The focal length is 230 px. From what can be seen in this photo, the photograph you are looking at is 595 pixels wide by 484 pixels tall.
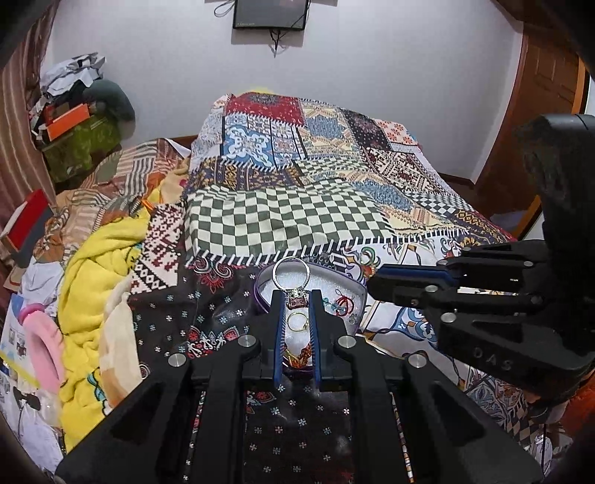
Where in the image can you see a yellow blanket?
[97,268]

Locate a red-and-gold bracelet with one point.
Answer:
(298,358)

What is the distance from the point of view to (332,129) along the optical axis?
2.108 ft

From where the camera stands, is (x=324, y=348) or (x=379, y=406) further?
(x=324, y=348)

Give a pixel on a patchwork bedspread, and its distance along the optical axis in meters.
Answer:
(283, 220), 0.273 meters

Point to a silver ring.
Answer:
[291,274]

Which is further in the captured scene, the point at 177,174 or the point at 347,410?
the point at 177,174

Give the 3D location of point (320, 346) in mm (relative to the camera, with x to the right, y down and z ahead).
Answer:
(8, 40, 79)

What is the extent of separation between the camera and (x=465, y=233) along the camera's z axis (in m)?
0.298

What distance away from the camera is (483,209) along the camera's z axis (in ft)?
5.284

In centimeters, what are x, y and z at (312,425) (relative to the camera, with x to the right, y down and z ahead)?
(1.0, 14.1, 13.1)

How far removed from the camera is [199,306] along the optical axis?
0.599 ft

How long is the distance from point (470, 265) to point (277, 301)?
0.120 m

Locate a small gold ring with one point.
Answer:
[296, 321]

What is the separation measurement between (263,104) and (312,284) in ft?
2.010

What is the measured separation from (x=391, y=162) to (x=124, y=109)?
1.539m

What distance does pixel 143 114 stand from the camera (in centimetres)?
109.2

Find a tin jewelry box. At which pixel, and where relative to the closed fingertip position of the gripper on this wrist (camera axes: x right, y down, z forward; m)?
(261, 294), offset (-0.032, 0.013, 0.063)

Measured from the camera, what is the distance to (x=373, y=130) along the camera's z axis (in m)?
0.685

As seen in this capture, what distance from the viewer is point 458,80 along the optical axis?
110.8 cm

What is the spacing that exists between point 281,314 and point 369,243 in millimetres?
177

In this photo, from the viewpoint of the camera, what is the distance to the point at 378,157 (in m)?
0.618

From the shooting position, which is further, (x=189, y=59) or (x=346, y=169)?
(x=189, y=59)
